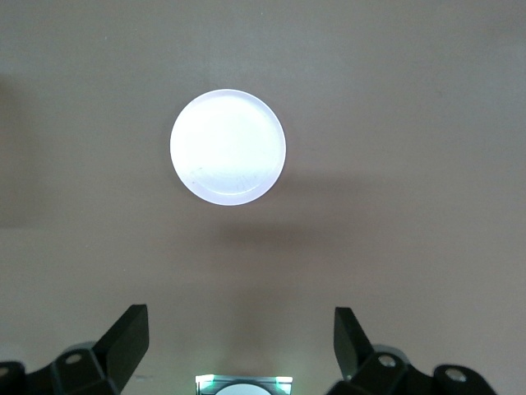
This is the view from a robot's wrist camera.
For alignment with the white plate at (227, 141), what lateral step should the arm take? Round it. Spell it out.
=> left by five centimetres
With 30 centimetres more along my pointing direction, would I still be short of the white plate at (227, 141)? Yes or no?
=> yes
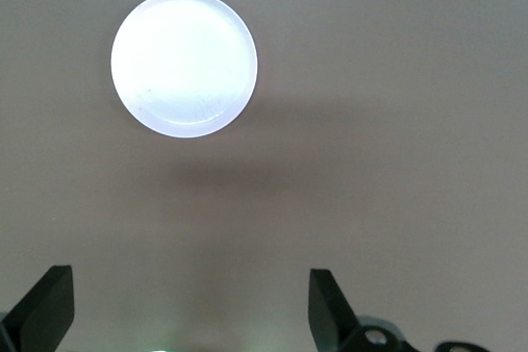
For alignment with the white plate at (184, 61), what lateral step should the arm take? Round it. Spell it out.
=> left by three centimetres
With 21 centimetres more along my pointing direction, would I still be short of the white plate at (184, 61)? Yes or no?
=> yes
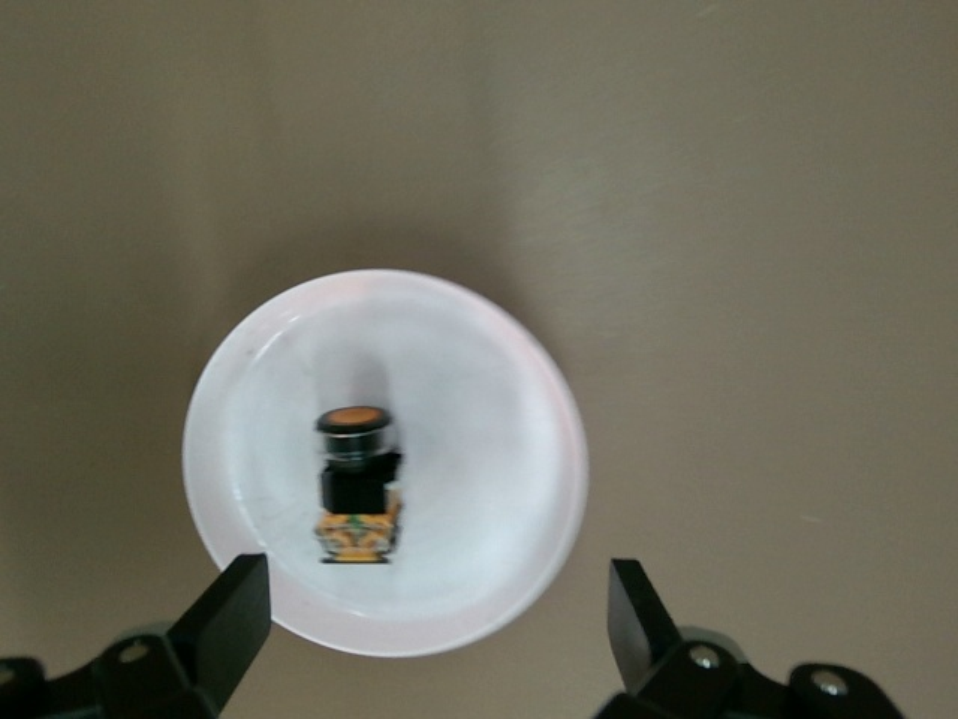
For alignment with the white plate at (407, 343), what lateral step should the arm take? Round it. Spell it out.
=> left by two centimetres
With 7 centimetres more along my pointing direction, would I still be short of the white plate? Yes or no?
=> yes
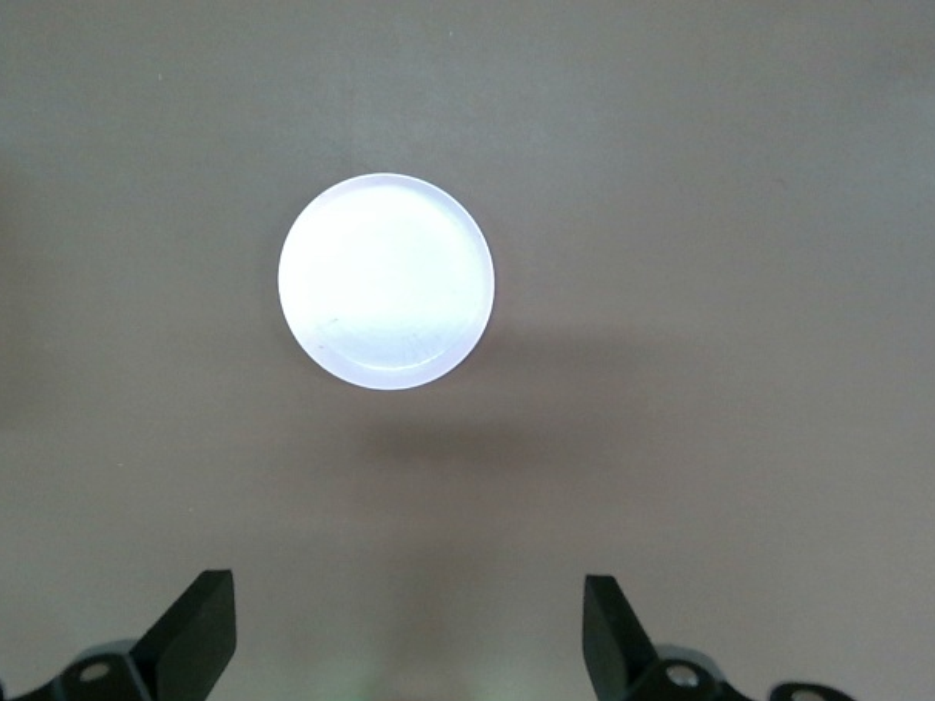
For alignment with the white plate at (385, 270), what lateral step should the arm take? Round it. Spell it out.
=> left by four centimetres
With 20 centimetres more along my pointing direction, would I still be short of the white plate at (385, 270)? Yes or no?
=> yes
